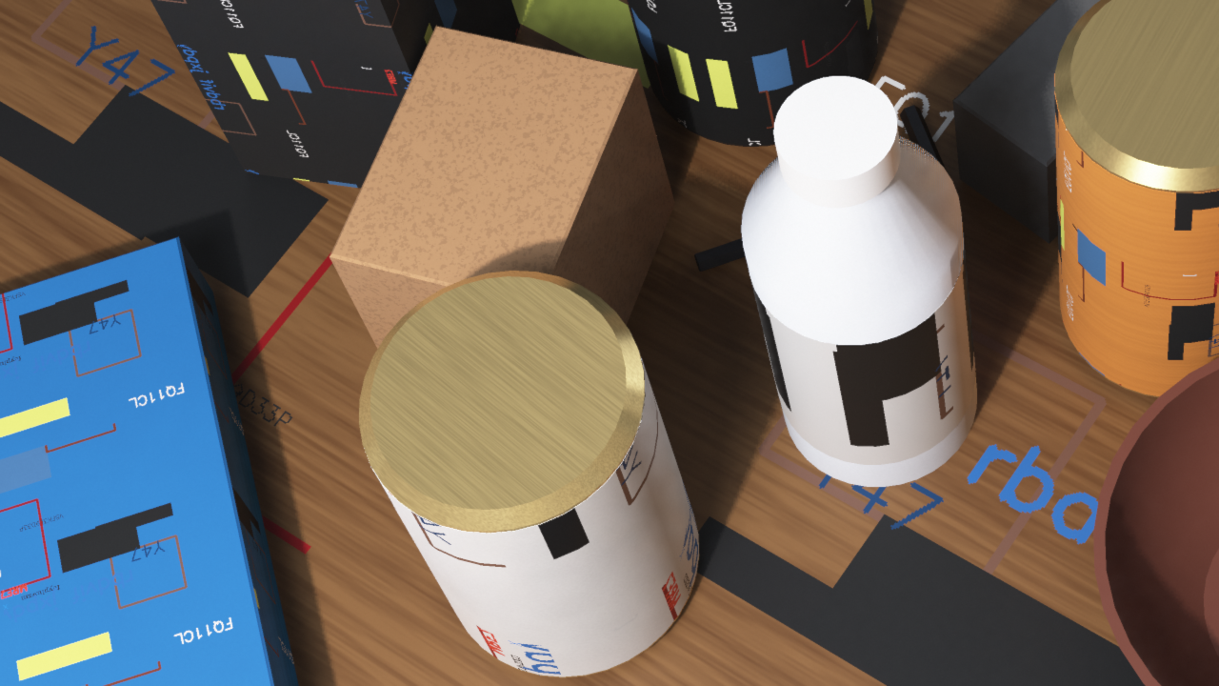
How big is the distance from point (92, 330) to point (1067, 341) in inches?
11.36

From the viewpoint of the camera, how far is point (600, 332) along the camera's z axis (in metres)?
0.644

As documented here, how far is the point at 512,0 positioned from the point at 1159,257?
0.871 ft

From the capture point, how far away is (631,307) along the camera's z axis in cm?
77.1

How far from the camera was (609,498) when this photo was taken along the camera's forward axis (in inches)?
25.06

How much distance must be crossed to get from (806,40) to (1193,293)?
144 mm

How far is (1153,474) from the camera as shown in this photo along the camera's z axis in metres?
0.689

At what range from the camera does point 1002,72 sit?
0.738 meters

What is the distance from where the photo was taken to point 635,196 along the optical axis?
74.9 centimetres

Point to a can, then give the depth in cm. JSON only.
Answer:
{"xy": [532, 471], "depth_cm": 62.9}

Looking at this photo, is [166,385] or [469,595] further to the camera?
[166,385]

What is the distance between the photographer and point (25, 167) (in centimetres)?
83.7

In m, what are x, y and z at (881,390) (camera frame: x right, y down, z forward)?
(0.073, 0.013, 0.679)

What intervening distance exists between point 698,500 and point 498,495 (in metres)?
0.125

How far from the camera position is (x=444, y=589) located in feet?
2.280

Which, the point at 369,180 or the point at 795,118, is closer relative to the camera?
the point at 795,118

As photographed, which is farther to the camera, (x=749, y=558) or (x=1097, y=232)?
(x=749, y=558)

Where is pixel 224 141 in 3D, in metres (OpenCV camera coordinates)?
(-0.126, -0.066, 0.828)

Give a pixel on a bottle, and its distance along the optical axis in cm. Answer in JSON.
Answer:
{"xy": [862, 288], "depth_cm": 63.8}
